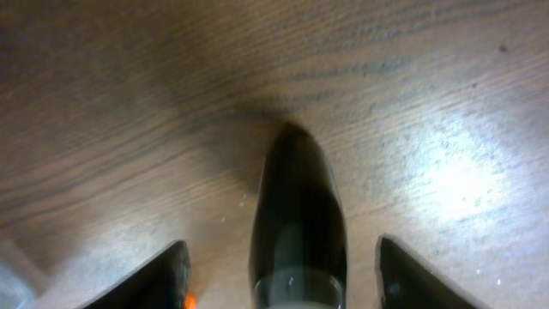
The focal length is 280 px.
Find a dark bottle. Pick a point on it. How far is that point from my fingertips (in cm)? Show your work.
Where the fingertips would meet: at (271, 255), depth ≈ 9.5 cm
Dark bottle: at (298, 256), depth ≈ 7.6 cm
Ahead = object depth - fingertip depth = 7.6 - 9.5 = -1.9 cm
Right of the fingertips ≈ 0.7 cm
Down from the fingertips ≈ -0.7 cm
Distance = sqrt(ahead^2 + right^2 + down^2) = sqrt((-1.9)^2 + 0.7^2 + (-0.7)^2) = 2.1 cm
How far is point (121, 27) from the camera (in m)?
0.128
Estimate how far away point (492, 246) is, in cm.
16.9
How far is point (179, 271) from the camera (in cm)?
8.6
